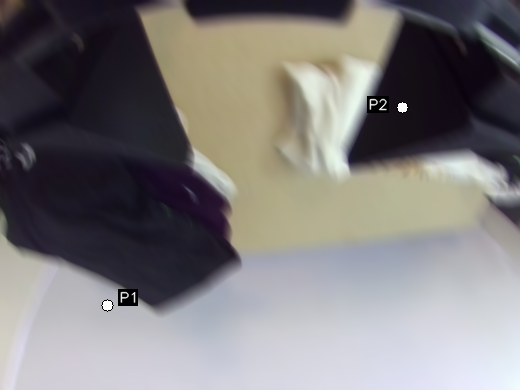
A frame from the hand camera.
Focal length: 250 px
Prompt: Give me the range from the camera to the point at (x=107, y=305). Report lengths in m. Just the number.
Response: 0.517

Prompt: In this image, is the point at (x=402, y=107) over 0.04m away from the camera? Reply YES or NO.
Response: YES

